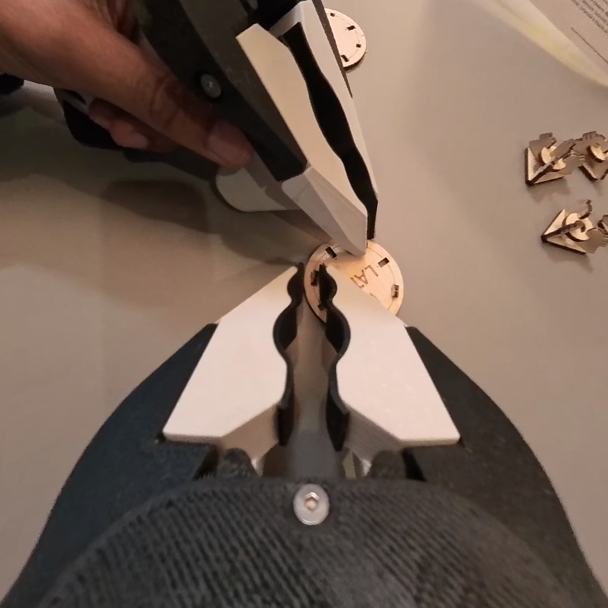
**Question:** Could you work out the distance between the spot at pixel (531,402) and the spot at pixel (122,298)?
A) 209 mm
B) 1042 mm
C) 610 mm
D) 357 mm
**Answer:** A

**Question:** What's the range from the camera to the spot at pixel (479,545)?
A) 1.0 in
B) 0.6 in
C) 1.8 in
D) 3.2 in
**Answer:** C

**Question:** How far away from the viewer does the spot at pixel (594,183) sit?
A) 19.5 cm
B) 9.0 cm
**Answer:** A

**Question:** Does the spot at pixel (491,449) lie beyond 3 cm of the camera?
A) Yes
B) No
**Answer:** A

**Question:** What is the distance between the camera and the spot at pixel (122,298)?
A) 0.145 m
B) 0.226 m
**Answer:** A

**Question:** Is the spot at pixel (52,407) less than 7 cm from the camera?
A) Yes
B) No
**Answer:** B

